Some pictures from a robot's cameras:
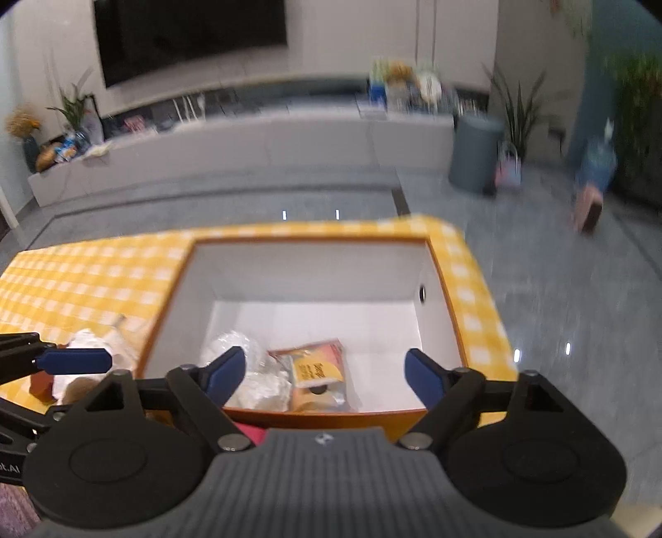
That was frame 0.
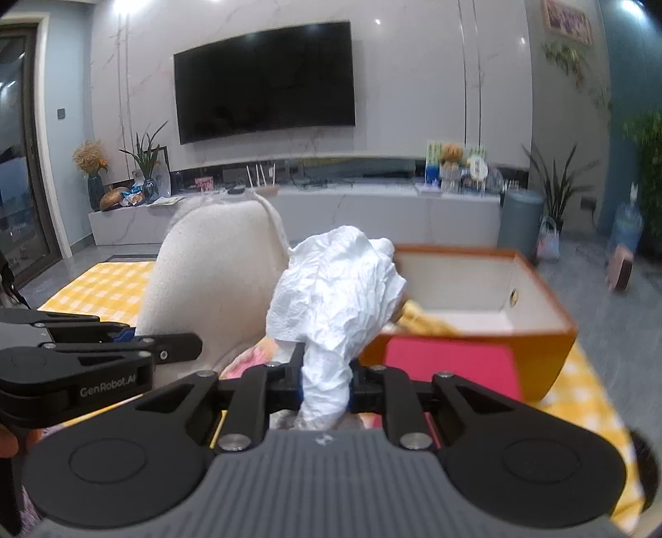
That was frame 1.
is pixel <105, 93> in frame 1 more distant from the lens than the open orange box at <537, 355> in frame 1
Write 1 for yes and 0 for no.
1
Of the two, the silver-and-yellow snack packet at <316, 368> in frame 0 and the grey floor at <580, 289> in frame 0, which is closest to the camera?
It's the silver-and-yellow snack packet.
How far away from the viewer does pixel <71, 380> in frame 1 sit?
I'd estimate 0.08 metres.
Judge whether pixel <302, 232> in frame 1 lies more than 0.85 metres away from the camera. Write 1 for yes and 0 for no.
1
